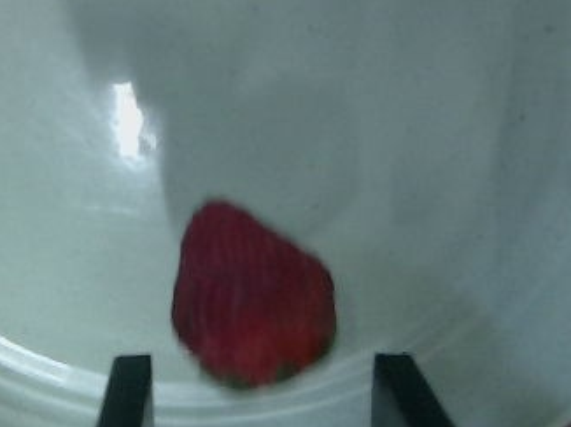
how much distance between gripper fingers and the strawberry
[m]
Answer:
0.020
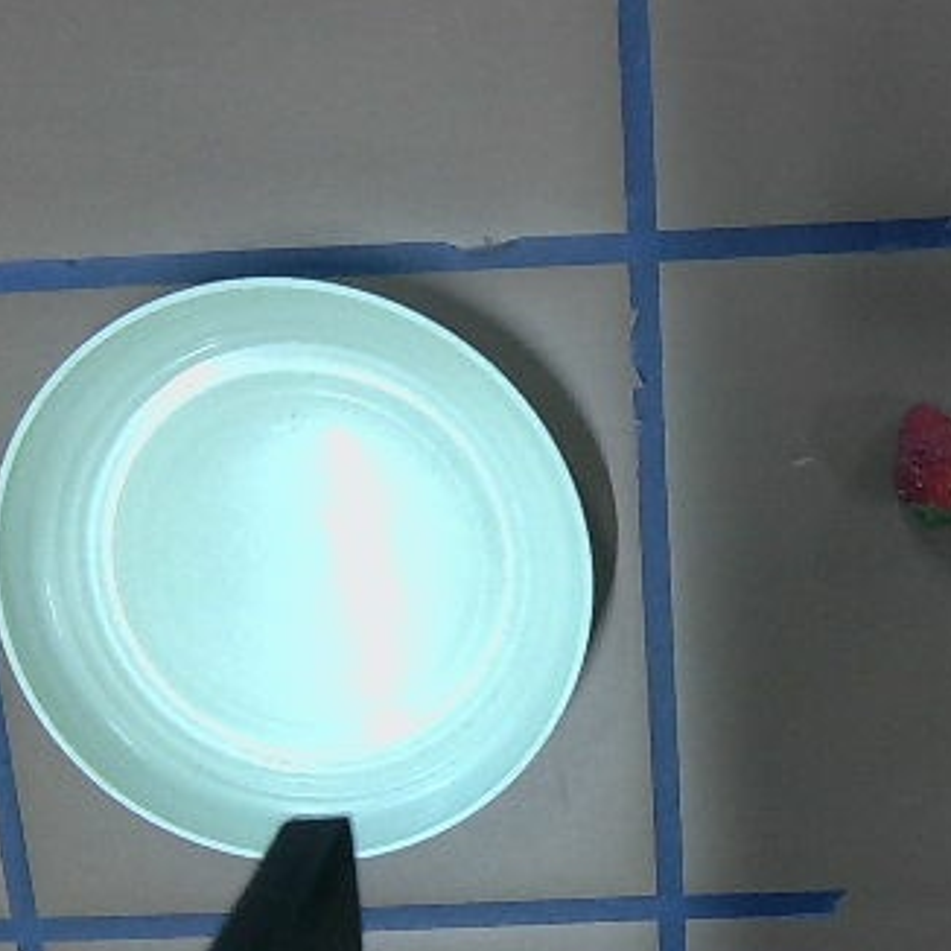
how much distance between gripper fingers and the strawberry @ (943, 459)
[m]
Answer:
0.289
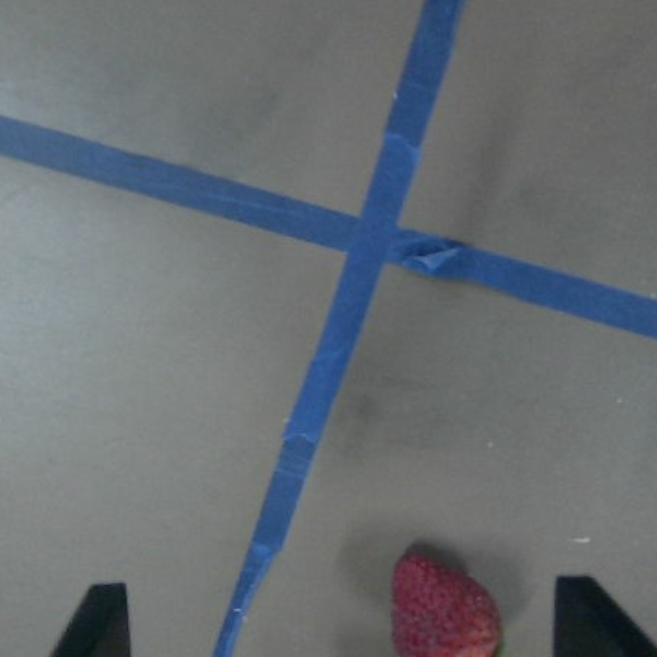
how much distance between gripper fingers and the strawberry @ (443, 614)
[m]
Answer:
0.052
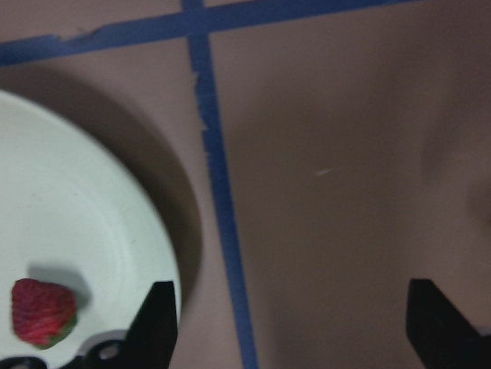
how much distance between gripper fingers and the plate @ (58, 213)
[m]
Answer:
0.128
